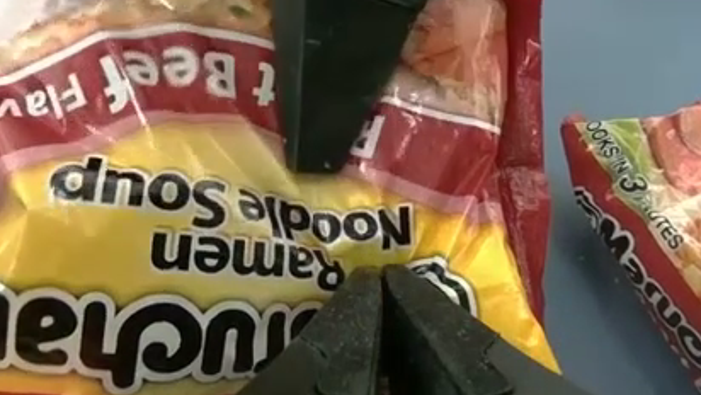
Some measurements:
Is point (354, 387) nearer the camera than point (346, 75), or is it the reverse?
Point (354, 387) is the nearer one.

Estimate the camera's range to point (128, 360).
8.7 cm, roughly.

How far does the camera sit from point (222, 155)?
The camera is 9.4 cm from point (222, 155).

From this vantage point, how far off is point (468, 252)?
It's about 9.9 cm away.

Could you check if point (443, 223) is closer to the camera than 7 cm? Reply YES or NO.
NO

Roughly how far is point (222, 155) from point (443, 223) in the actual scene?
4.1 cm

